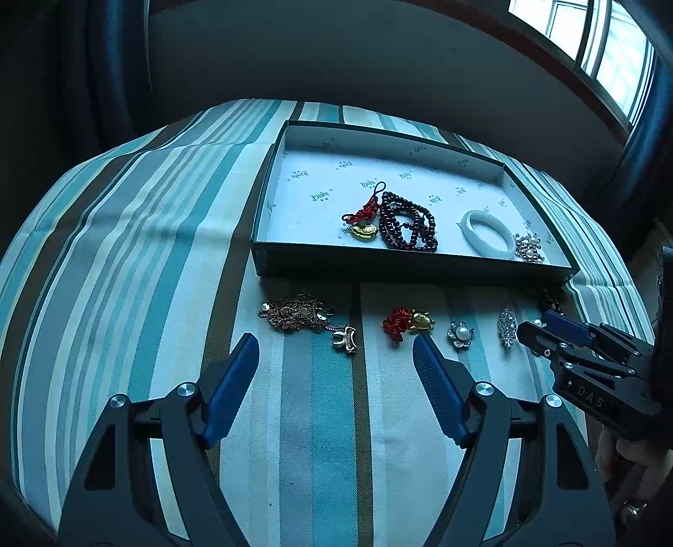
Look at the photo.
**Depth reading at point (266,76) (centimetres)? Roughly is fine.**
58 centimetres

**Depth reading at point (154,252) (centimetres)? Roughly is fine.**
18 centimetres

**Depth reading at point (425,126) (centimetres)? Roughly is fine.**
48 centimetres

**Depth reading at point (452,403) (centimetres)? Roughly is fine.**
7 centimetres

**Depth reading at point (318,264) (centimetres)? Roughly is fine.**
17 centimetres

